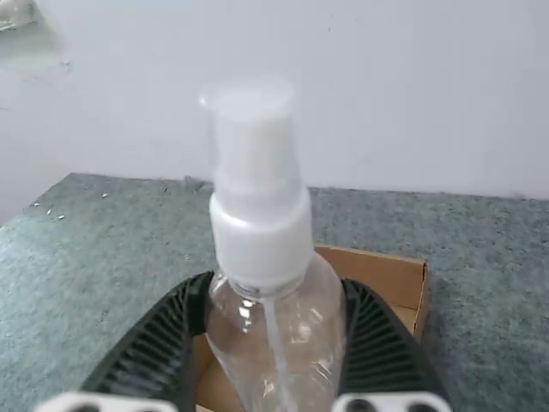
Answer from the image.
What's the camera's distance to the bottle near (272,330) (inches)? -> ~4.2 in.
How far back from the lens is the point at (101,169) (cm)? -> ~71.0 cm.
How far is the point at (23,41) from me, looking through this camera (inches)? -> ~23.1 in.
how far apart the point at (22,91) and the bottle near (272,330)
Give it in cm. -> ~74.3 cm.
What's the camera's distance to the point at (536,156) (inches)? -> ~16.1 in.
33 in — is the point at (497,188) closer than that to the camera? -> Yes.
